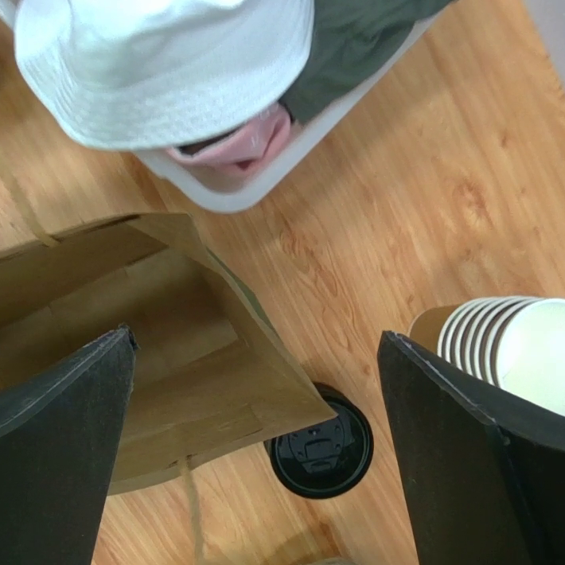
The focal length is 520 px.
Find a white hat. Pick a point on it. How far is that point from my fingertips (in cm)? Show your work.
Where the fingertips would meet: at (254, 344), depth ≈ 14.9 cm
White hat: at (152, 72), depth ≈ 32.0 cm
Ahead = object depth - fingertip depth = 32.0 - 14.9 = 17.1 cm
Right of the fingertips ≈ -6.5 cm
Down from the fingertips ≈ -15.0 cm
Straight-line distance = sqrt(ahead^2 + right^2 + down^2) = sqrt(17.1^2 + (-6.5)^2 + (-15.0)^2) = 23.7 cm
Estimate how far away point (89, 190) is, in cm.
46.8
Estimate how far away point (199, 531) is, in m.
0.483
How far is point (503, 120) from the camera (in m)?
0.532
